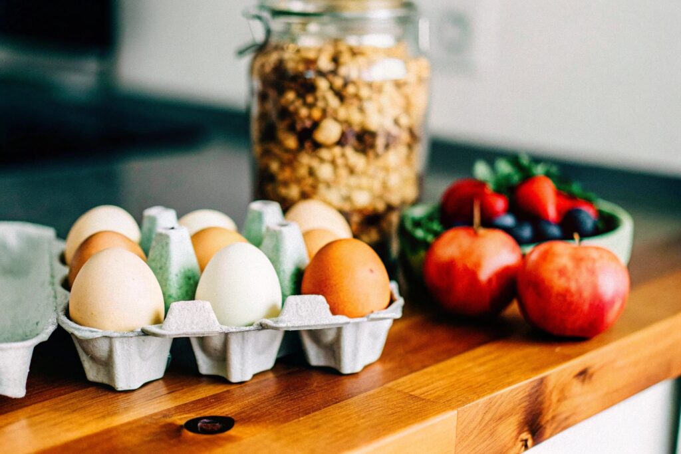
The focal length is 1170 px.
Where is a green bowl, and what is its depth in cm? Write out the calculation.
Position in the image: (427, 232)
Edge pixels: (401, 236), (632, 230)
Size in the image = √((632 − 401)² + (236 − 230)²) = 231 px
True size ≈ 14.5 cm
Depth = focal length × true size / size in the image = 1170 × 14.5 / 231 = 73.4 cm
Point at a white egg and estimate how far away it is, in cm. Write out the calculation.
Position in the image: (116, 292)
Edge pixels: (71, 289), (163, 296)
Size in the image = √((163 − 71)² + (296 − 289)²) = 92 px
True size ≈ 4.5 cm
Depth = focal length × true size / size in the image = 1170 × 4.5 / 92 = 57.2 cm
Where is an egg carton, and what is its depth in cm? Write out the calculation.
Position in the image: (229, 340)
Edge pixels: (60, 323), (401, 304)
Size in the image = √((401 − 60)² + (323 − 304)²) = 342 px
True size ≈ 17.3 cm
Depth = focal length × true size / size in the image = 1170 × 17.3 / 342 = 59.2 cm
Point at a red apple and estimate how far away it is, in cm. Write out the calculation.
Position in the image: (572, 288)
Edge pixels: (517, 283), (628, 294)
Size in the image = √((628 − 517)² + (294 − 283)²) = 112 px
True size ≈ 6.1 cm
Depth = focal length × true size / size in the image = 1170 × 6.1 / 112 = 63.7 cm
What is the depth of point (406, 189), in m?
0.770
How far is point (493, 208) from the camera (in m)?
0.734
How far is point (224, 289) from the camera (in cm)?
58.5
